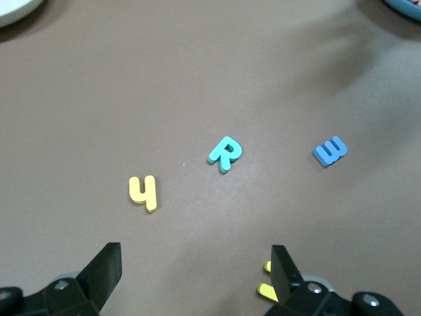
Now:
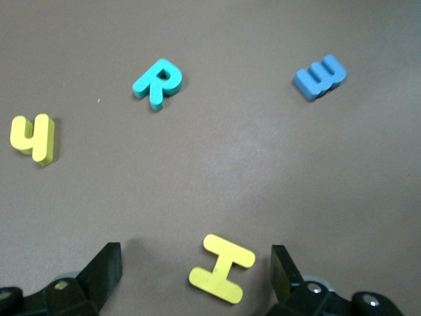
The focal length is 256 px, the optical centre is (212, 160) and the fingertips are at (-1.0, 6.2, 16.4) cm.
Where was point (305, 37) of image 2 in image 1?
[319, 122]
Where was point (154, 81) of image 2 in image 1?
[223, 153]
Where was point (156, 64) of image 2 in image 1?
[224, 140]
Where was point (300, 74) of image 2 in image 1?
[318, 149]
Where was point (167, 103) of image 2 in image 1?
[231, 168]
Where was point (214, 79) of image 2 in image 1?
[261, 151]
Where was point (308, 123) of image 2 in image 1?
[323, 182]
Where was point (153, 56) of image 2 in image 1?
[221, 134]
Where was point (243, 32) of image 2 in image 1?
[277, 118]
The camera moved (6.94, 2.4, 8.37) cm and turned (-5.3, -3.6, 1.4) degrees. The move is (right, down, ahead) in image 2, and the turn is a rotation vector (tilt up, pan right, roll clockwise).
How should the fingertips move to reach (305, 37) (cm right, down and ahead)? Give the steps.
Match in image 1: (319, 122)
Lens distortion: small
Corrected for the turn = (319, 122) rotated by (5.3, 3.6, -1.4) degrees = (339, 93)
Shift in y = 93 - 37 = 56 px
Pixels from centre = 93 - 160 = -67 px
Depth = (focal length × move down - pixels from centre × move ahead) / shift = (256 × 2.4 - (-67) × 8.37) / 56 = (614.4 - (-560.79)) / 56 = 1175.19 / 56 = 21.0 cm
Right of the camera = (x - centre x) × depth / focal length = (305 - 212) × 21.0 / 256 = 7.6 cm
Down from the camera = (y - centre y) × depth / focal length = (37 - 160) × 21.0 / 256 = -10.1 cm
From the fingertips = (right, down, depth) - fingertips = (7.6, -10.1, 21.0) - (-1.0, 6.2, 16.4) = (8.6, -16.3, 4.6) cm
Between the fingers? no
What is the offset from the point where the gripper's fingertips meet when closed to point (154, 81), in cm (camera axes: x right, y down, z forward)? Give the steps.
Match in image 1: (223, 153)
Lens distortion: small
Corrected for the turn = (223, 153) rotated by (5.3, 3.6, -1.4) degrees = (239, 129)
Shift in x = 239 - 154 = 85 px
Pixels from centre = 239 - 212 = 27 px
Depth = (focal length × move right - pixels from centre × move ahead) / shift = (256 × 6.94 - 27 × 8.37) / 85 = (1776.64 - 225.99) / 85 = 1550.65 / 85 = 18.2 cm
Right of the camera = (x - centre x) × depth / focal length = (154 - 212) × 18.2 / 256 = -4.1 cm
Down from the camera = (y - centre y) × depth / focal length = (81 - 160) × 18.2 / 256 = -5.6 cm
From the fingertips = (right, down, depth) - fingertips = (-4.1, -5.6, 18.2) - (-1.0, 6.2, 16.4) = (-3.1, -11.8, 1.8) cm
Between the fingers? no
